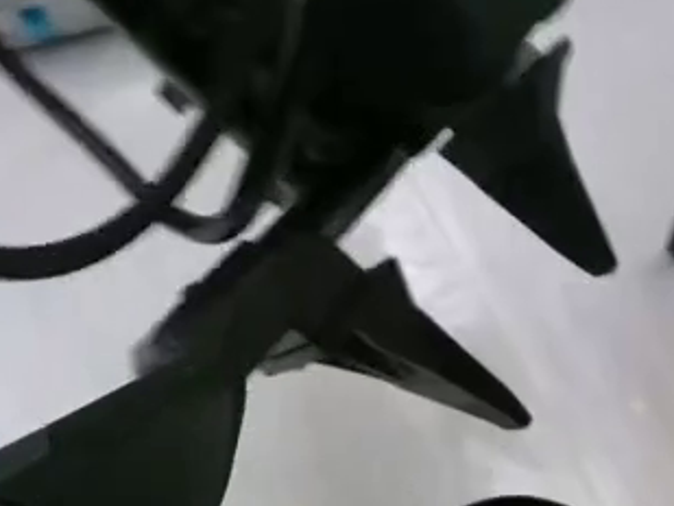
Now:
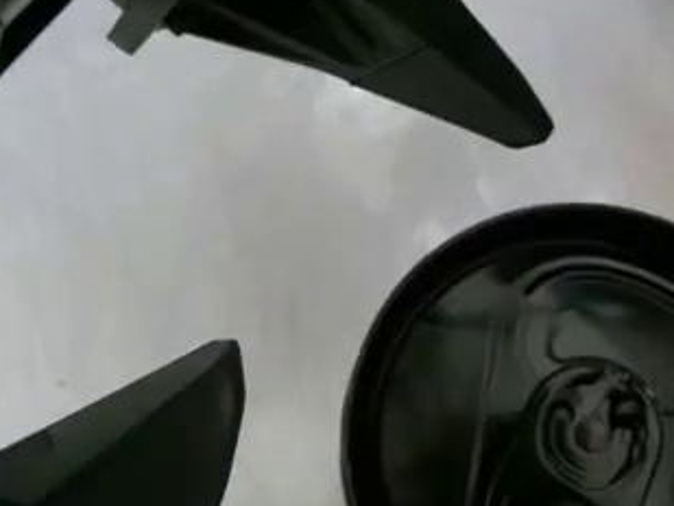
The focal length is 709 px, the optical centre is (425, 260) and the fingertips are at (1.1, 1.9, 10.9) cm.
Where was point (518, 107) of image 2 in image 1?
[503, 408]
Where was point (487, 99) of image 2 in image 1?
[489, 399]
